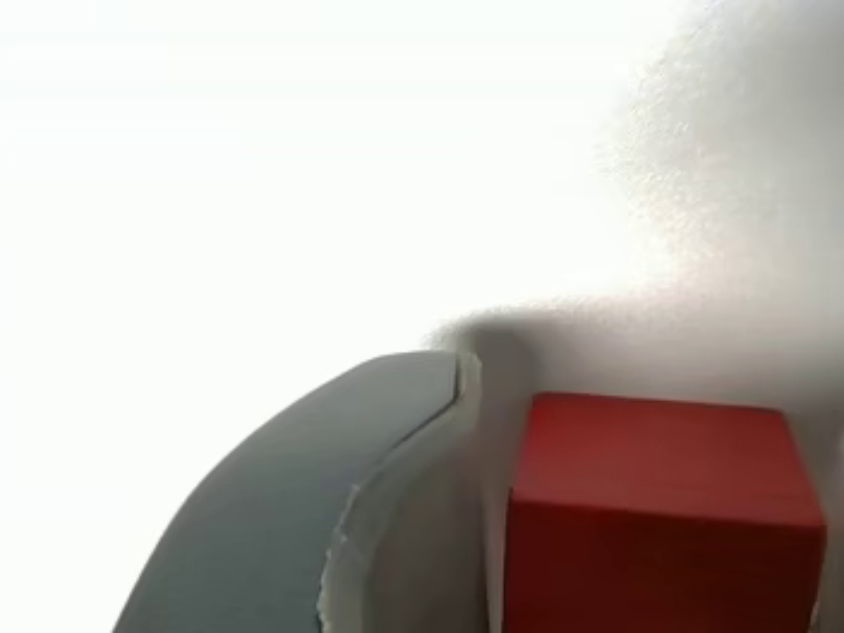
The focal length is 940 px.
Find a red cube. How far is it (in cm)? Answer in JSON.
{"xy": [662, 519], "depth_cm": 11.5}
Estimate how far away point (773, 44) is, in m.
0.13
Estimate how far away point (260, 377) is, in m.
0.16
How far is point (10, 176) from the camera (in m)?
0.15
